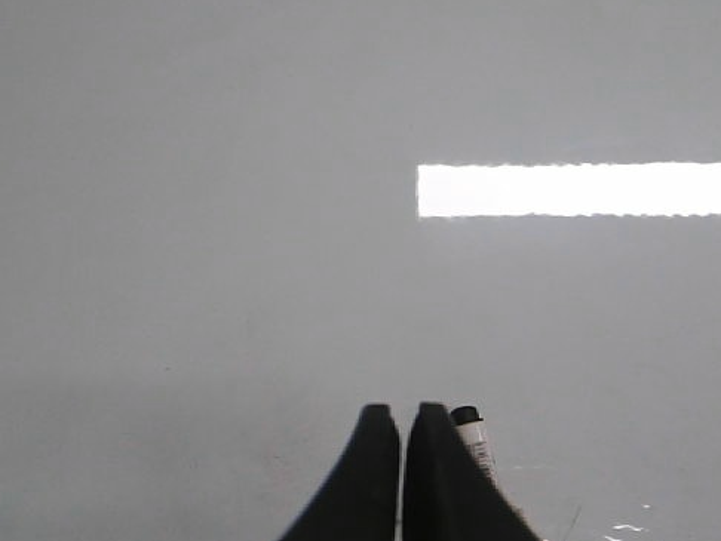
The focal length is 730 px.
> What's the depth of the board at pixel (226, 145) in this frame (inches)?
15.4 inches.
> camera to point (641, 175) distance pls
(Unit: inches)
15.3 inches.
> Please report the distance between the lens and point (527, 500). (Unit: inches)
13.3 inches.
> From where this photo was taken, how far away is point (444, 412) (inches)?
4.3 inches.
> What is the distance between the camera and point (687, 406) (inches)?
13.9 inches.
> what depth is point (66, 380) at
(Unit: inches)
13.9 inches.
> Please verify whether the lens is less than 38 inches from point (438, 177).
Yes.
